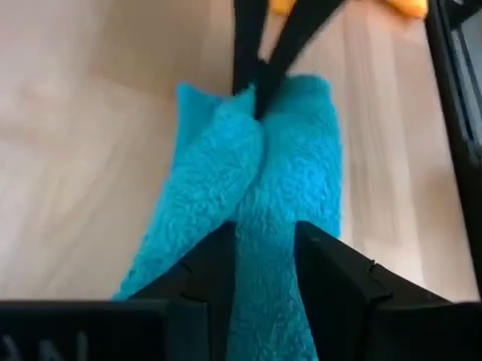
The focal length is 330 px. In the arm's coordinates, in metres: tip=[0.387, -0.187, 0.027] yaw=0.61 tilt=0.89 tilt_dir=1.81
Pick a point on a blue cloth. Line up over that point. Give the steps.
Blue cloth: pixel (254, 176)
Spot straight below the gripper: (252, 247)
Gap right in the picture ≈ 0.001 m
Gap up in the picture ≈ 0.028 m
Picture right, in the arm's axes = (cos(yaw), sin(yaw)) = (cos(0.61), sin(0.61)) = (0.820, 0.573)
Picture up, in the arm's axes = (-sin(yaw), cos(yaw)) = (-0.573, 0.820)
Move = gap right × picture right + gap up × picture up = 0.001 × (0.820, 0.573) + 0.028 × (-0.573, 0.820) = (-0.015, 0.024) m
New position = tip + move = (0.387, -0.187) + (-0.015, 0.024) = (0.372, -0.163) m
Distance to move = √((-0.015)² + 0.024²) = 0.028 m
Lined up before moving (within 0.02 m)? 0.028 ≥ 0.02, so no
